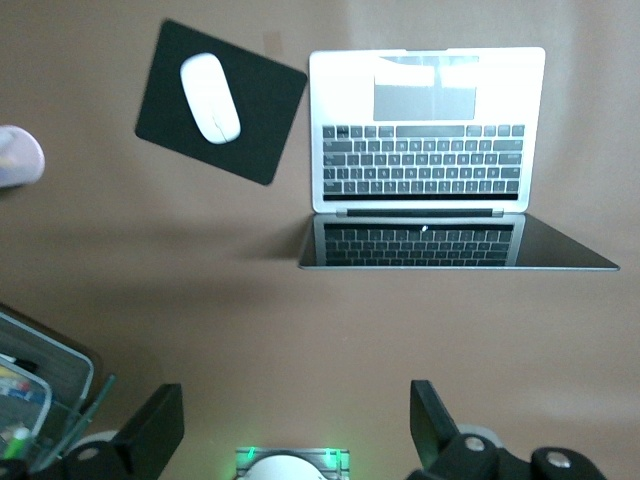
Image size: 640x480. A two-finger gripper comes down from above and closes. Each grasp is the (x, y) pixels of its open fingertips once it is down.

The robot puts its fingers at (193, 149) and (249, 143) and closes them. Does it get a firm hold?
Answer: No

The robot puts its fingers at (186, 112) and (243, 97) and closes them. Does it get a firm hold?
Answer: Yes

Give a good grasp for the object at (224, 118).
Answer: [[187, 109], [239, 92]]

